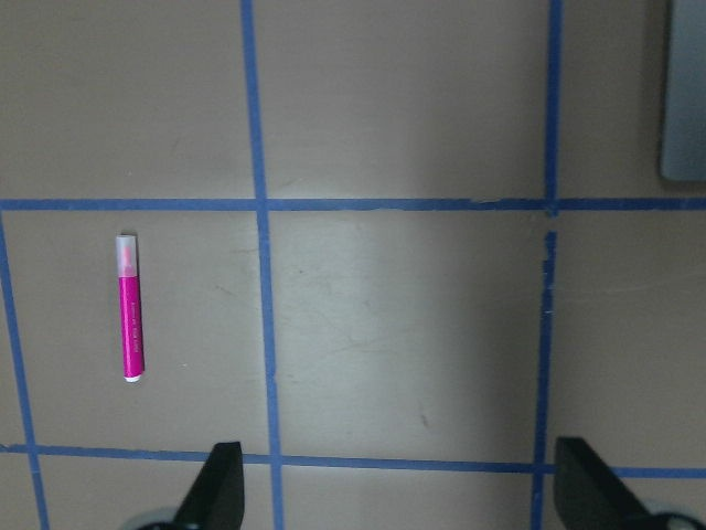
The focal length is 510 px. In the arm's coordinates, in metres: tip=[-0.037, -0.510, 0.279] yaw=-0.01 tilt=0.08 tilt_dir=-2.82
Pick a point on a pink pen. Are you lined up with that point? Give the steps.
Pink pen: at (126, 245)
Spot straight below the gripper: (396, 287)
Gap right in the image ≈ -0.234 m
Gap up in the image ≈ 0.040 m
Image right, in the arm's axes = (cos(yaw), sin(yaw)) = (cos(-0.01), sin(-0.01)) = (1.000, -0.010)
Image up, in the arm's axes = (-sin(yaw), cos(yaw)) = (0.010, 1.000)
Move = gap right × image right + gap up × image up = -0.234 × (1.000, -0.010) + 0.040 × (0.010, 1.000) = (-0.234, 0.042) m
Goal = tip + move = (-0.037, -0.510) + (-0.234, 0.042) = (-0.271, -0.468) m
Distance to move = √((-0.234)² + 0.042²) = 0.238 m
Lined up (within 0.02 m)? 0.238 ≥ 0.02, so no
